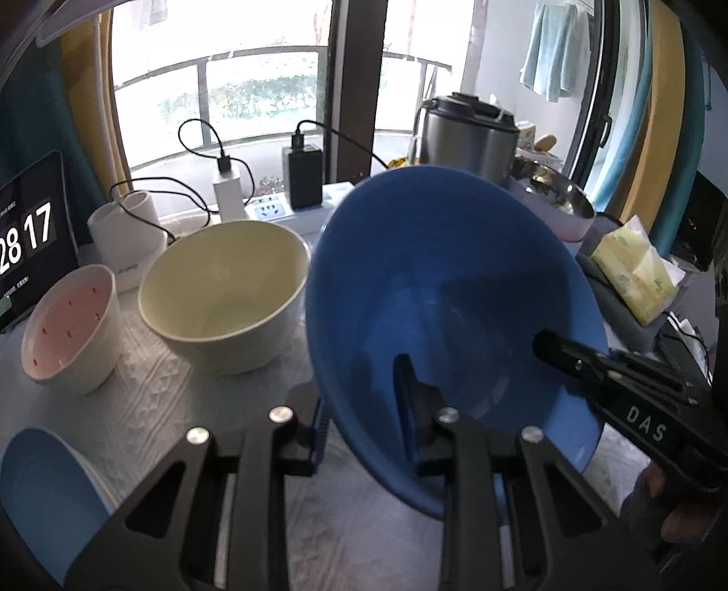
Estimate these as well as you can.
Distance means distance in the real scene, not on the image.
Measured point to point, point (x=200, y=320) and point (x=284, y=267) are 82 mm apart.
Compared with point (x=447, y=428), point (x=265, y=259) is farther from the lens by 134 mm.
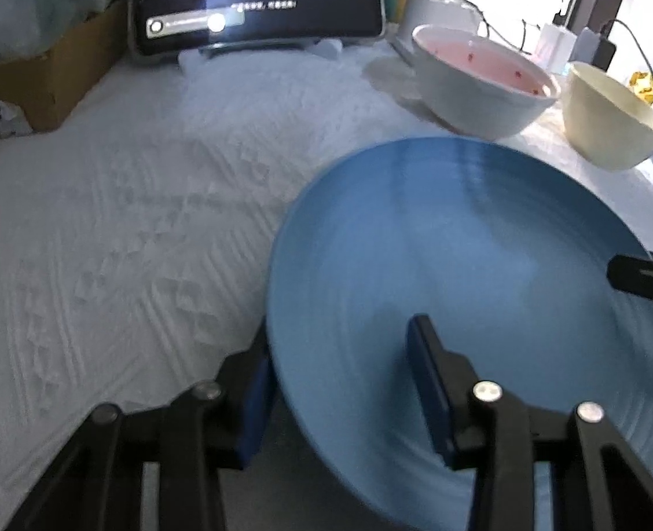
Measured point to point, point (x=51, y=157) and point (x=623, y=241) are 355 mm apart.
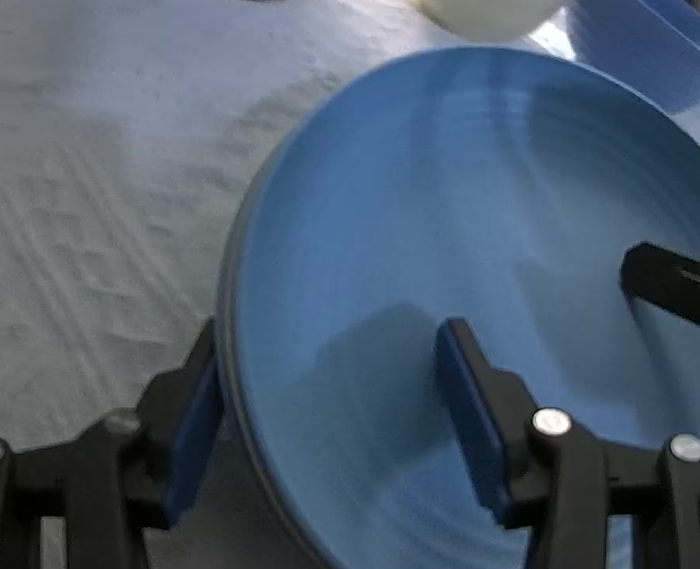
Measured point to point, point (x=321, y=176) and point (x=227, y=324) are 56 mm apart.
